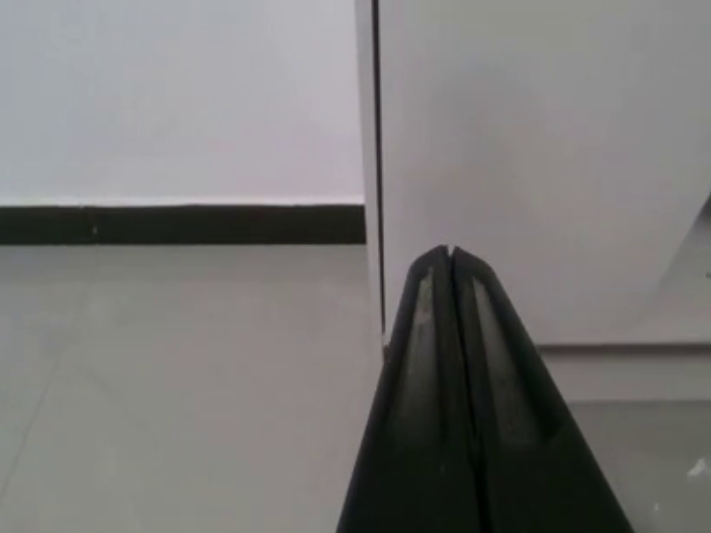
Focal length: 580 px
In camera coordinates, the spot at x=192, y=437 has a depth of 0.527 meters.
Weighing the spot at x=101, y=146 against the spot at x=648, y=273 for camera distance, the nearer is the spot at x=648, y=273.
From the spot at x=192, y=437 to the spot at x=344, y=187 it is 0.286 meters.
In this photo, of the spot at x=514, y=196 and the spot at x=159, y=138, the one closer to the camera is the spot at x=514, y=196.
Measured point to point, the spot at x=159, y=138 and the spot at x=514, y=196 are 0.380 meters apart.
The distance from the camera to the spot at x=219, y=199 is 0.621 meters.
